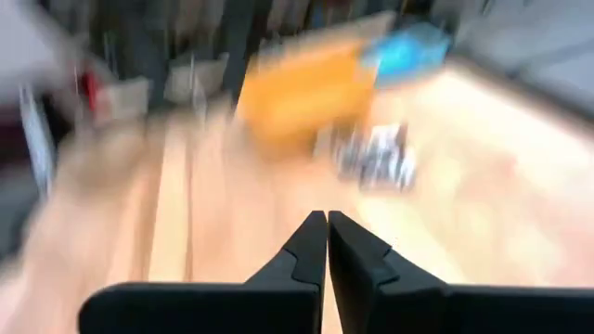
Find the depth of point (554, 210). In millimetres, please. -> About 275 millimetres.
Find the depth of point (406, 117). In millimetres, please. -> About 425 millimetres.
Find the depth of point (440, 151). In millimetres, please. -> About 360 millimetres.
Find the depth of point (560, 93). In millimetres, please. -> About 378 millimetres.
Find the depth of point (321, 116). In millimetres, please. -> About 394 millimetres.
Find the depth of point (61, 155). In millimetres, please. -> About 472 millimetres.
